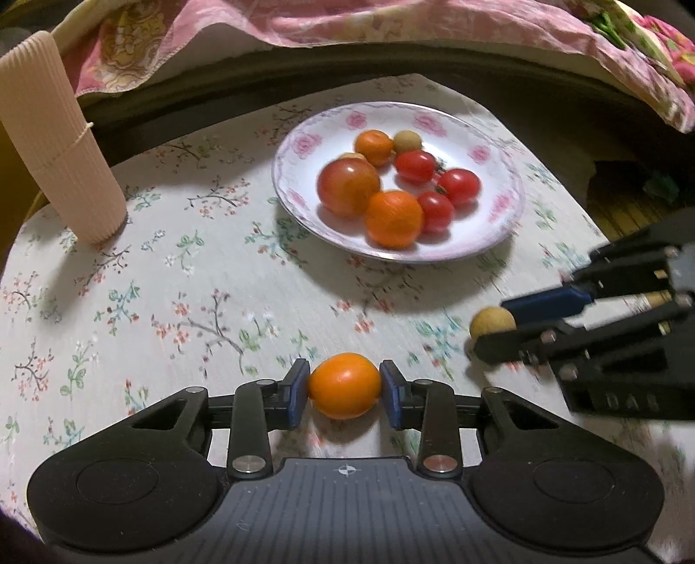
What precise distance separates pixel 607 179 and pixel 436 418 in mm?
970

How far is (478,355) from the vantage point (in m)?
0.155

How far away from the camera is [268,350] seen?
0.176m

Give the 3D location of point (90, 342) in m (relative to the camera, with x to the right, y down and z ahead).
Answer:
(-0.177, 0.034, 0.171)

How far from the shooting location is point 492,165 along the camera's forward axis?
0.741ft

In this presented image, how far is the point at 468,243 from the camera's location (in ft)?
0.615

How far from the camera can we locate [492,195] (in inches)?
8.53

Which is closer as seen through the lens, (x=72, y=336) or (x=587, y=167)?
(x=72, y=336)

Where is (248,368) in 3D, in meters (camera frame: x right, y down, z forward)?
(-0.054, 0.042, 0.171)

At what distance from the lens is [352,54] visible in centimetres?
25.0

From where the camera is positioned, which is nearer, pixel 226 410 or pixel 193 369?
pixel 226 410

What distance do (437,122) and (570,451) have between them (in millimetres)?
275

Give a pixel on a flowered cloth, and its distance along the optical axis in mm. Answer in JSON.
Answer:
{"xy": [183, 269], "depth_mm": 204}

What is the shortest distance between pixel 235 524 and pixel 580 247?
0.282 metres

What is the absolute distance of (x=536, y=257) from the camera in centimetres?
20.8

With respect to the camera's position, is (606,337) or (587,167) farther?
(587,167)

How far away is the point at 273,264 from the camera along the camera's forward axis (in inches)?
8.05

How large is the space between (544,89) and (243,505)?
524 millimetres
